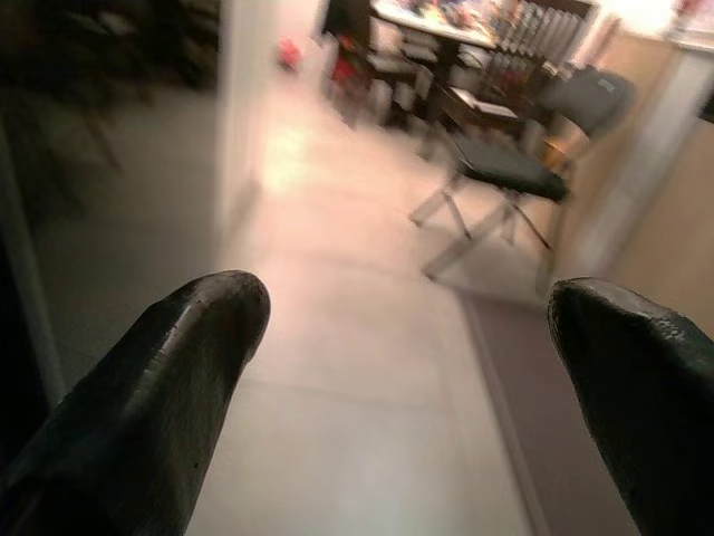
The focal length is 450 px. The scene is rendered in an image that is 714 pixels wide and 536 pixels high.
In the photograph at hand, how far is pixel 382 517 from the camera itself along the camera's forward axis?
2.698 ft

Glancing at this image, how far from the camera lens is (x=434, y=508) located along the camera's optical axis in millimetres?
849

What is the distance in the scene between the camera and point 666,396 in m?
0.07

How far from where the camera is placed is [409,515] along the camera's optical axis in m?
0.83

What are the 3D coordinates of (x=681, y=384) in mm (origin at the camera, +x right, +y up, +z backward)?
(47, -17, -64)

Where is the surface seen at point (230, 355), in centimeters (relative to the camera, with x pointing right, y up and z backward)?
(-2.4, -1.7, -8.6)

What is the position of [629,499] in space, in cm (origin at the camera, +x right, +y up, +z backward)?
(4.7, -3.9, -7.6)

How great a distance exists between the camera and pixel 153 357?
0.06 m

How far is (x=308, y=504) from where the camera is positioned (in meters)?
0.82

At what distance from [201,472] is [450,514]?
0.91 m

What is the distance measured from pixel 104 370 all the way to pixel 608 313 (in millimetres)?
82

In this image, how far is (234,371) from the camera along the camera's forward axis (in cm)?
8.9

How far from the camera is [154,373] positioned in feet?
0.20

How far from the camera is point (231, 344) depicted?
8.6 centimetres
